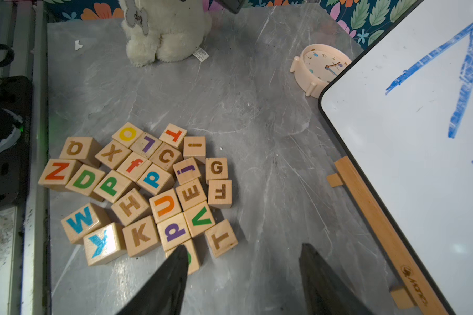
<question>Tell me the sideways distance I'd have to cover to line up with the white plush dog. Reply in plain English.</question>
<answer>The side-to-side move that centers the gripper on the white plush dog is 4.0 in to the left.</answer>
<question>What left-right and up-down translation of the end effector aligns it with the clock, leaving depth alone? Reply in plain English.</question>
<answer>Depth aside, aligning with the clock needs a move of 6.9 in to the right and 3.2 in up.</answer>
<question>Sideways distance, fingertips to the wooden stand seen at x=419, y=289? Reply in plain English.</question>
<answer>The left/right displacement of the wooden stand seen at x=419, y=289 relative to the tool tip is 7.6 in to the right.</answer>
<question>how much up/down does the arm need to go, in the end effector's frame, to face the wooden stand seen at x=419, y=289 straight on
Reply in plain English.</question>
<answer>In the wrist view, the vertical jog that puts the tool tip in line with the wooden stand seen at x=419, y=289 is 4.7 in down.</answer>
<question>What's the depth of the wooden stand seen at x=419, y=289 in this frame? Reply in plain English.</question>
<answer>Relative to the camera, the wooden stand seen at x=419, y=289 sits at a depth of 7.5 in.</answer>
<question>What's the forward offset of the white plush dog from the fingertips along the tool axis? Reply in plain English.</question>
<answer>The remaining forward travel before the fingers are even with the white plush dog is 11.6 in.</answer>
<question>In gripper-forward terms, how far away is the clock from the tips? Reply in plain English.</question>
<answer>The approach-axis offset between the TCP and the clock is 14.4 in.</answer>
